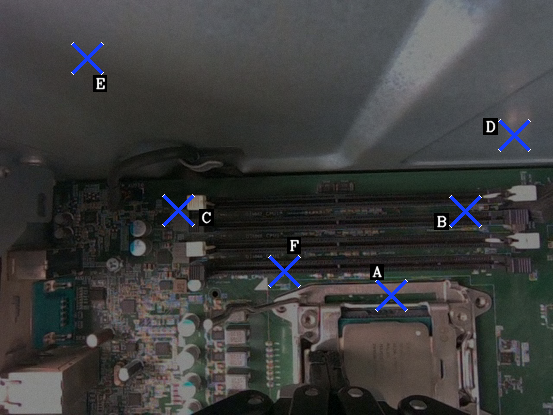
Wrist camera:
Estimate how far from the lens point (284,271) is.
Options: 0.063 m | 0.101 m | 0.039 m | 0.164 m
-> 0.164 m
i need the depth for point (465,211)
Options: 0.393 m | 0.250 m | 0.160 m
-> 0.160 m
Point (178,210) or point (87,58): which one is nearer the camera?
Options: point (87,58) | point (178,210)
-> point (87,58)
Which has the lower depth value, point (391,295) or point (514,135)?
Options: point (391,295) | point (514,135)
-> point (514,135)
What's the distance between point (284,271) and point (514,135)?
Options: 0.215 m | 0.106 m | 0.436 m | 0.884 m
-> 0.106 m
